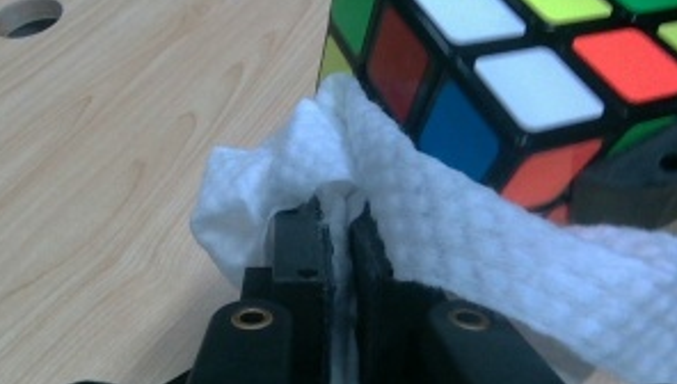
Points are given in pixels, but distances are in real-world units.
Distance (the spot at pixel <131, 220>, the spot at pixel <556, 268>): 7.9 inches
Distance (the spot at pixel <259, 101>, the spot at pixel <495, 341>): 9.3 inches
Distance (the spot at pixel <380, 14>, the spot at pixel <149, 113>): 8.6 inches
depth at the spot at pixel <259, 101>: 11.1 inches
